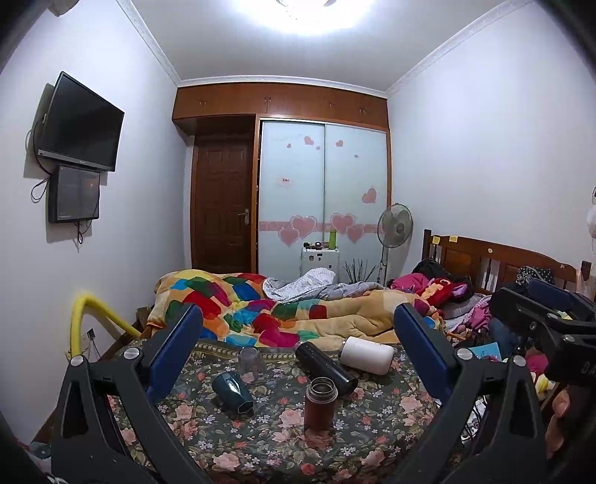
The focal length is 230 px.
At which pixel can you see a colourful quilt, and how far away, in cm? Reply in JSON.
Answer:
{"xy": [260, 309], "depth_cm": 105.6}

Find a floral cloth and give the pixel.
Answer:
(282, 443)

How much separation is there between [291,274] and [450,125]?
213.9 centimetres

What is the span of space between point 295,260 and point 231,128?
5.957ft

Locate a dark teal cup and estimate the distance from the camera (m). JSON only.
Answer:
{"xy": [233, 387], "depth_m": 0.399}

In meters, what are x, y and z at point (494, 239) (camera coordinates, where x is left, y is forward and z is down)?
(-1.224, 1.050, -0.001)

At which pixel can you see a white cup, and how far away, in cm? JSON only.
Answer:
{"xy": [367, 354], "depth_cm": 50.9}

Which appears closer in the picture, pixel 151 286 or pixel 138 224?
pixel 138 224

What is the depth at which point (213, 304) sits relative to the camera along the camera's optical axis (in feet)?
3.097

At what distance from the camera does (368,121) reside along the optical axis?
2.363 meters

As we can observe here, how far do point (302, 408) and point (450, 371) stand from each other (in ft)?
1.552

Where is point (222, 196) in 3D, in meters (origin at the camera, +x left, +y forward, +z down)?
(1.013, 2.877, -0.582)

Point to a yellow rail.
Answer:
[76, 324]

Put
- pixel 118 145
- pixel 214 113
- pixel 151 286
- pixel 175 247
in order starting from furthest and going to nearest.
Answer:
pixel 175 247, pixel 214 113, pixel 151 286, pixel 118 145

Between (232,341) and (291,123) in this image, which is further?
(291,123)

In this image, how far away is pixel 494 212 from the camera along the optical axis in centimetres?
103.7

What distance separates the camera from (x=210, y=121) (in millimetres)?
2270

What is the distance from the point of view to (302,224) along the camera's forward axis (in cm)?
244.5

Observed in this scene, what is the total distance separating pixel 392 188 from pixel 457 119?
125.9 cm

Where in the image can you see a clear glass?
(251,364)

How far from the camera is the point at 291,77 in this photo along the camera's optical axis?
214.0 centimetres

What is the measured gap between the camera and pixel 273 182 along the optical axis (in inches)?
92.92

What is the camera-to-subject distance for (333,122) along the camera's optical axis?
2.309 m
